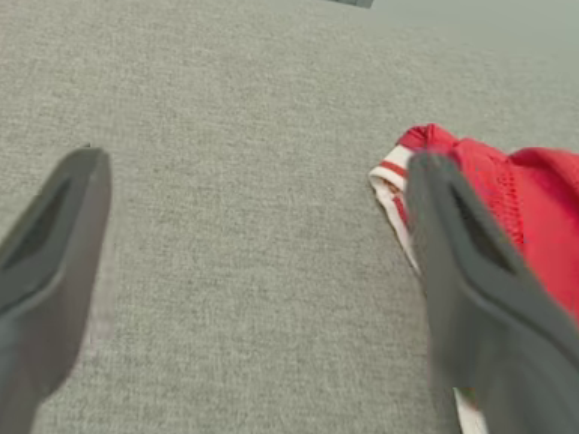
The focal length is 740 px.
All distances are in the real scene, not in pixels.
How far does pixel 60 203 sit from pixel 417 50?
35.9 centimetres

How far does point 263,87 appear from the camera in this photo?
0.336m

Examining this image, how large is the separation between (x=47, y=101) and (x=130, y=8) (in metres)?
0.106

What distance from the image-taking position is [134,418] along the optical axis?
20.1cm

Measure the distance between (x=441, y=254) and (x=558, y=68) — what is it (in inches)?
16.41

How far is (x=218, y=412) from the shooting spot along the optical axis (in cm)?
21.0

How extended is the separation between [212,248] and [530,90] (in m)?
0.243

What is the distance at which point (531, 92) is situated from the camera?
41.6cm

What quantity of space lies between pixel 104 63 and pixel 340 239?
0.437 feet

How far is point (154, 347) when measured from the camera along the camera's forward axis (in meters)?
0.218

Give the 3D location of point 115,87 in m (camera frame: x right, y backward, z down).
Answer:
(-0.074, -0.303, -0.055)

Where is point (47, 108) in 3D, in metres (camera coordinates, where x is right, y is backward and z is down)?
(-0.095, -0.279, -0.043)

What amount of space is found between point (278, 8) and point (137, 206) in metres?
0.216

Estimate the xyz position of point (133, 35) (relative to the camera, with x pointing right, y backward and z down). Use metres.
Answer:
(-0.075, -0.342, -0.088)

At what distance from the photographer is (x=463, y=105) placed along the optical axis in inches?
14.75

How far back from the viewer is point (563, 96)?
1.379 ft

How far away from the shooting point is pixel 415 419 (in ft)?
0.742

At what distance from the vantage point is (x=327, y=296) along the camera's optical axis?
0.250 metres
